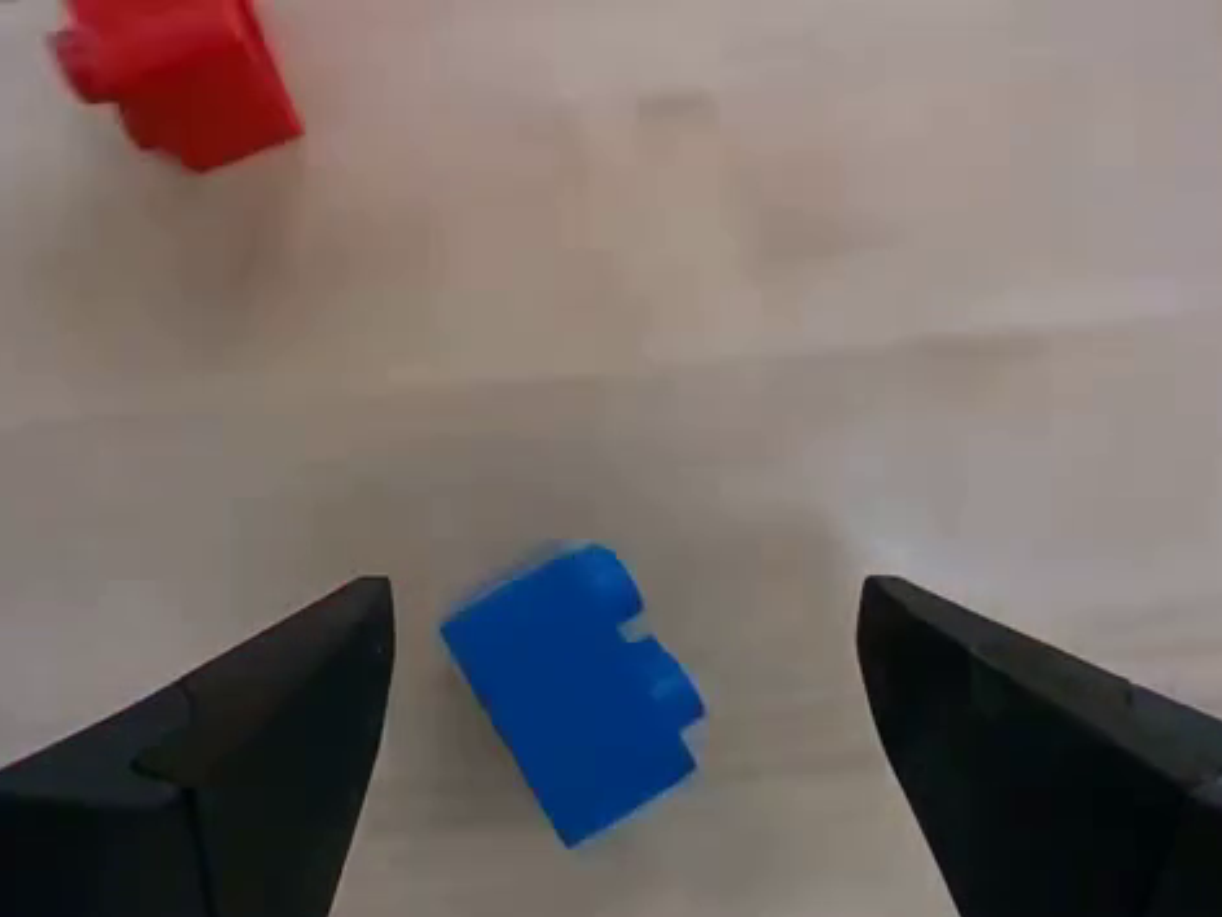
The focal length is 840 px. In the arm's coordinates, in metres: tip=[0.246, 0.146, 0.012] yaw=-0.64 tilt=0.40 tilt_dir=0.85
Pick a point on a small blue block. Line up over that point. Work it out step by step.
Small blue block: at (586, 695)
Spot straight below the gripper: (632, 615)
Gap right in the image ≈ -0.007 m
Gap up in the image ≈ -0.011 m
Image right, in the arm's axes = (cos(yaw), sin(yaw)) = (cos(-0.64), sin(-0.64)) = (0.802, -0.597)
Image up, in the arm's axes = (-sin(yaw), cos(yaw)) = (0.597, 0.802)
Move = gap right · image right + gap up · image up = -0.007 · (0.802, -0.597) + (-0.011) · (0.597, 0.802) = (-0.012, -0.005) m
Target = tip + move = (0.246, 0.146) + (-0.012, -0.005) = (0.234, 0.141) m
Distance to move = √((-0.012)² + (-0.005)²) = 0.013 m
Already lined up (within 0.02 m)? 0.013 < 0.02, so yes
